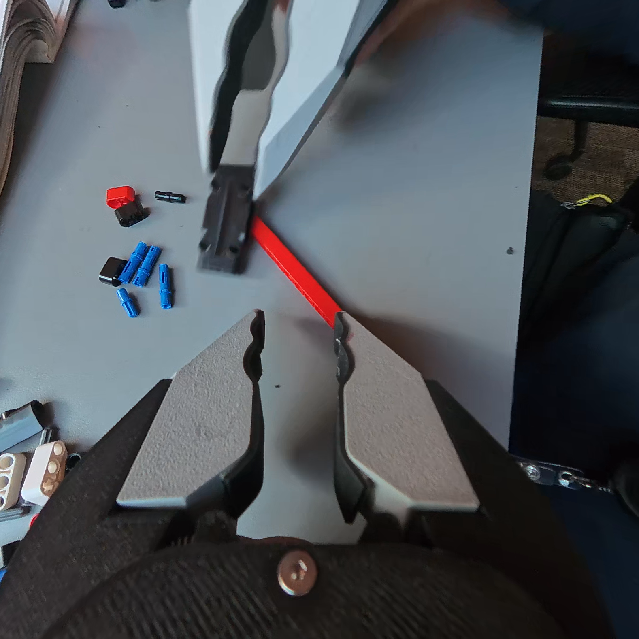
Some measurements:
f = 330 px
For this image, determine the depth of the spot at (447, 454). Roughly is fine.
0.07 metres
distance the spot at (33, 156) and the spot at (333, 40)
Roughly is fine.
0.19 metres
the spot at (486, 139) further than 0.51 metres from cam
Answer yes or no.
no
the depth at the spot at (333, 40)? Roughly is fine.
0.14 metres
